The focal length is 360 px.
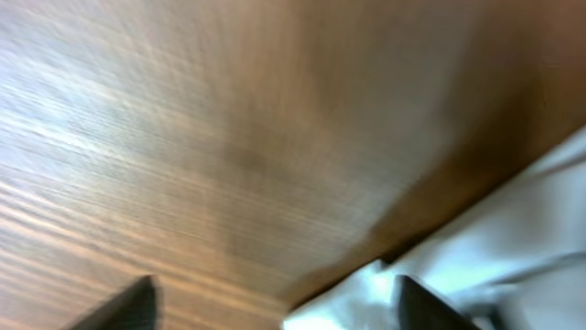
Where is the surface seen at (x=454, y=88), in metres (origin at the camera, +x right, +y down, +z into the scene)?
(0.051, -0.024, 0.115)

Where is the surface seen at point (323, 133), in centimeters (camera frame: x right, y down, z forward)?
(1.0, -1.0, 12.0)

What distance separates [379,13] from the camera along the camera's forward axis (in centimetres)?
10.2

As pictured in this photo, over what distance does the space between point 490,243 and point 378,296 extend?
5.1 centimetres

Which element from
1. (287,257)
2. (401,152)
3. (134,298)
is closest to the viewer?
(134,298)

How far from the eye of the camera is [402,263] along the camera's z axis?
5.93 inches

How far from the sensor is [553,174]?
0.13m

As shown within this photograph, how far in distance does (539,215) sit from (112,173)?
0.16m

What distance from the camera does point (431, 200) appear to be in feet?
0.45

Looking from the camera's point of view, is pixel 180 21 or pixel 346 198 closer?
pixel 180 21

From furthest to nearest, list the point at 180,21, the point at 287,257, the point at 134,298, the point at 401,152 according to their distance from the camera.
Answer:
the point at 287,257
the point at 401,152
the point at 180,21
the point at 134,298

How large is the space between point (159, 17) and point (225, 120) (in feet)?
0.12

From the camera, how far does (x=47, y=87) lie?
10.6 centimetres

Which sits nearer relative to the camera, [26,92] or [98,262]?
[26,92]

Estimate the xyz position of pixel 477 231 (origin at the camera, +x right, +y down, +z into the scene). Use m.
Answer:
(0.071, 0.026, 0.139)

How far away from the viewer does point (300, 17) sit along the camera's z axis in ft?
0.33

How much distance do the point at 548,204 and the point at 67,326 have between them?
214 mm

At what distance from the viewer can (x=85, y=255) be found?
142 mm

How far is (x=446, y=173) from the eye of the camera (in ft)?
0.43

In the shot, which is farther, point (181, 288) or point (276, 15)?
point (181, 288)

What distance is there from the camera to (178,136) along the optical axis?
0.12 meters

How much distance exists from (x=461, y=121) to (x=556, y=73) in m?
0.03

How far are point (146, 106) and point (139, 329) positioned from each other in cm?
6.6
